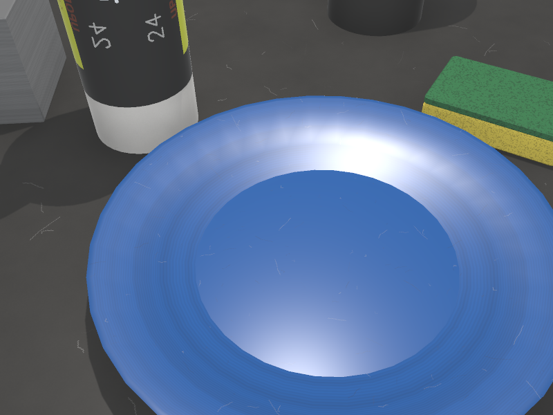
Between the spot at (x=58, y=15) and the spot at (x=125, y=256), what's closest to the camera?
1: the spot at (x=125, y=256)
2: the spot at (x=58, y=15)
1
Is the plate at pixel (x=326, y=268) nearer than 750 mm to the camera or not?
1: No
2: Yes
2
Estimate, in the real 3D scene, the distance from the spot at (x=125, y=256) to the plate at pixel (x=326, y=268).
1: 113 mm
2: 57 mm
1
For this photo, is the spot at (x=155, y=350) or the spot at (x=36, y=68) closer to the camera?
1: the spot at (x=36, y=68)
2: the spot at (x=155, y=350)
2
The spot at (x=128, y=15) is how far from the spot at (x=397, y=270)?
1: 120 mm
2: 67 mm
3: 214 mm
3
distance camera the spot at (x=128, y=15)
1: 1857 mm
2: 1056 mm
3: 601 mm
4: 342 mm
4
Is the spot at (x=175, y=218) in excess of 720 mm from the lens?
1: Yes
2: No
2
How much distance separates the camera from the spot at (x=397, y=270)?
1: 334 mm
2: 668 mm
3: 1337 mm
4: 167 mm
1
